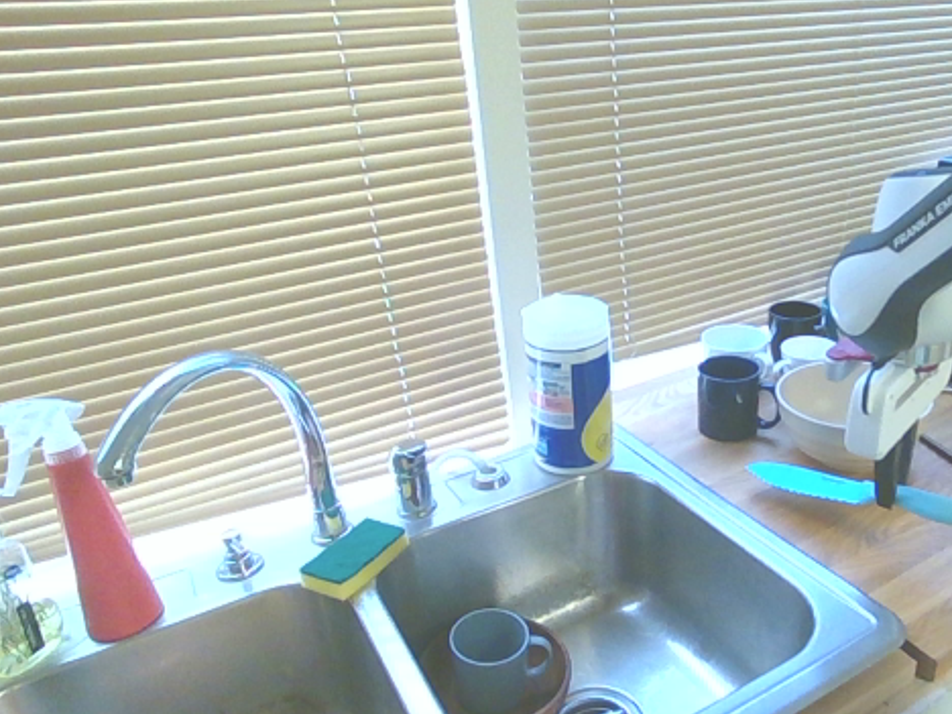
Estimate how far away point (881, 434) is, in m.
0.734
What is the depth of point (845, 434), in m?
0.747
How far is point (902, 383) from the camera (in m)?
0.747
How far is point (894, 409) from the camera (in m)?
0.749
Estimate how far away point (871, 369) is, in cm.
72.1
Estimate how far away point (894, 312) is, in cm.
60.1
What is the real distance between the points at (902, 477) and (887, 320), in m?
0.299
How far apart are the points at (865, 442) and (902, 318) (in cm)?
17.2
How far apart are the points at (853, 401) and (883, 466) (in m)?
0.125
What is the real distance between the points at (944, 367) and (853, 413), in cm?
17.2
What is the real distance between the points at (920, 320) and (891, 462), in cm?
24.6
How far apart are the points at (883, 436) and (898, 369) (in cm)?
6.5
